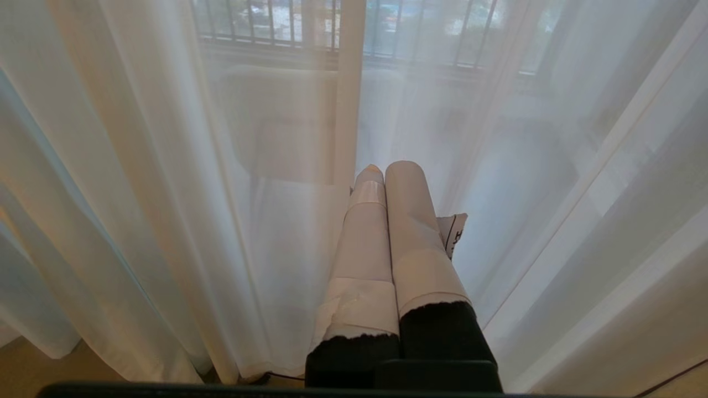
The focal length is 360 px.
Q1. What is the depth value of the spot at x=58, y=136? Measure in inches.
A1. 20

